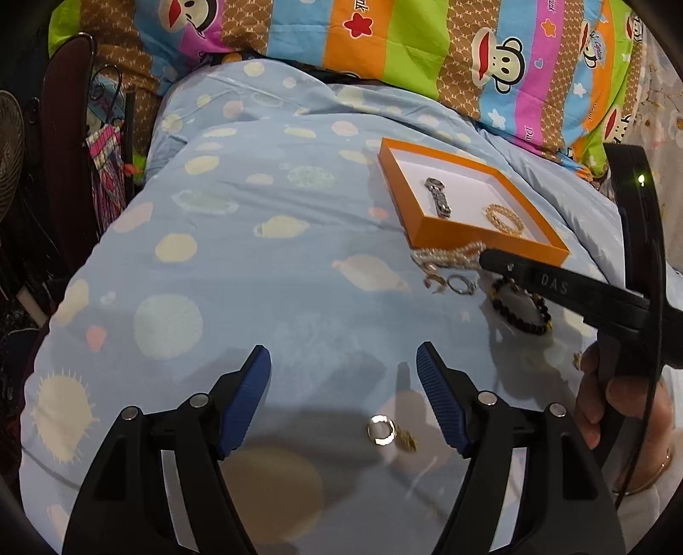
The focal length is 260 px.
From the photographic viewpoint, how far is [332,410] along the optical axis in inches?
4.67

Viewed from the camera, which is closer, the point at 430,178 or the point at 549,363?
the point at 549,363

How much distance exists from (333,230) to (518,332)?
0.171m

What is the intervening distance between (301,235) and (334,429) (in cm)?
14.2

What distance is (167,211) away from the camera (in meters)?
0.199

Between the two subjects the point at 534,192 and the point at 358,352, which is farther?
the point at 534,192

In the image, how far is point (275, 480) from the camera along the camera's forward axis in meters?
0.090

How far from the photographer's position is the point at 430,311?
6.71 inches

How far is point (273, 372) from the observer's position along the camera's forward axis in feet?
0.418

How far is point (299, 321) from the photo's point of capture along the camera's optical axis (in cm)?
15.1

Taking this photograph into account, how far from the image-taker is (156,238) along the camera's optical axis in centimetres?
17.5

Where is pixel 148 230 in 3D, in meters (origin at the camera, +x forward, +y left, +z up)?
(0.179, 0.166, 0.040)

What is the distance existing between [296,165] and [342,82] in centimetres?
41.0

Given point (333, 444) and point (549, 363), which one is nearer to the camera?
point (333, 444)

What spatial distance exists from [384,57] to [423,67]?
104mm

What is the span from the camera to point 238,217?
0.207 m

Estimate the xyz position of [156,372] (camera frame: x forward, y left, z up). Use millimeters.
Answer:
(111, 101, -52)
